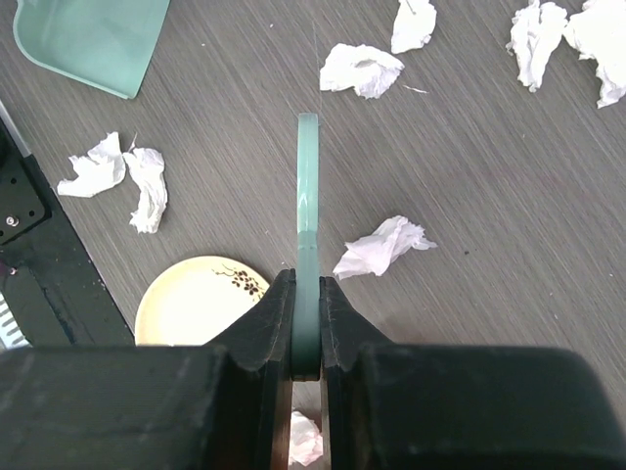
the depth at pixel (414, 255), in inches? Answer: 14.6 inches.
Find the distance between pixel (146, 132) and the camera. Use inches. Answer: 15.5 inches.
Work out how far pixel (446, 99) is from the camera's viewpoint. Use inches. Answer: 14.6 inches.
Let me check the distance from pixel (246, 244) to pixel (414, 255). Use inches. Answer: 6.5 inches.
distance camera pixel (345, 79)
Use inches. Answer: 14.5 inches.
Give me the range from the camera to pixel (474, 262). Use inches. Answer: 14.4 inches.
Distance, pixel (474, 262) to pixel (146, 132), in inches? Answer: 14.0 inches.
